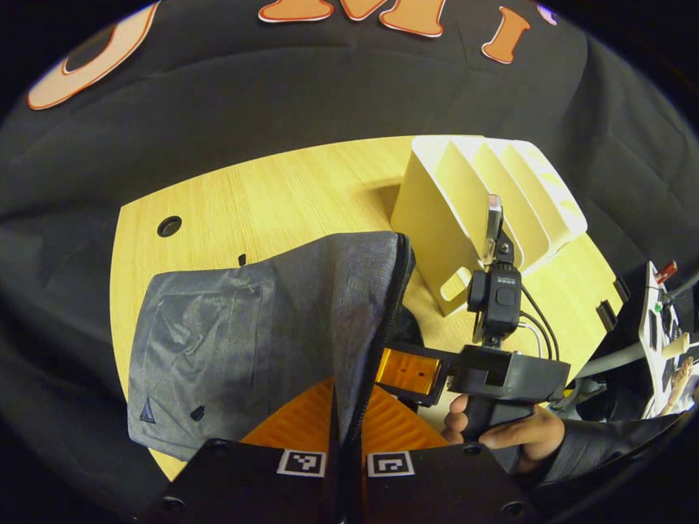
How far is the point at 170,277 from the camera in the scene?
1.103 feet

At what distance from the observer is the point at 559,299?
428 millimetres

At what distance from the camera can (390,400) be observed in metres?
0.108

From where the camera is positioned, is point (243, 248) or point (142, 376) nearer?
point (142, 376)

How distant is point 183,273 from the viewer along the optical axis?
1.135 feet

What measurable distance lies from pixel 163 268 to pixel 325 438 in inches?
17.53

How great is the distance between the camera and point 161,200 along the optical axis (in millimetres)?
470

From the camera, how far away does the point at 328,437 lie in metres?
0.077

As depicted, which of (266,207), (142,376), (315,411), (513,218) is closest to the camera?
(315,411)

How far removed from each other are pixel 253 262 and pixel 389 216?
0.271 m

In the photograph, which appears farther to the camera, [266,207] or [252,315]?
[266,207]

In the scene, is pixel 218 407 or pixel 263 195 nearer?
pixel 218 407

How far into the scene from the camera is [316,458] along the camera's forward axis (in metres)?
0.059

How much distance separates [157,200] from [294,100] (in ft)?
1.295

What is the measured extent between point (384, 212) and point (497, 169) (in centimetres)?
23.8

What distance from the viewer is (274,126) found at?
0.479 meters

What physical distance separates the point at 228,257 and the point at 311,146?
382mm

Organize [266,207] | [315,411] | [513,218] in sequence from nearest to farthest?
[315,411]
[513,218]
[266,207]

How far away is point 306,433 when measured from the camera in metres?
0.078

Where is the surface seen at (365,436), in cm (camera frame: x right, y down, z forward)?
(0.7, 7.6, 7.9)

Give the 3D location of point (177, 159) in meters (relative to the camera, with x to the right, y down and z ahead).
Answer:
(-0.367, -0.260, 0.434)

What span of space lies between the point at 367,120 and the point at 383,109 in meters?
0.052

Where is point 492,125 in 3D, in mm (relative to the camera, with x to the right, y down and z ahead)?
(481, -532, 670)
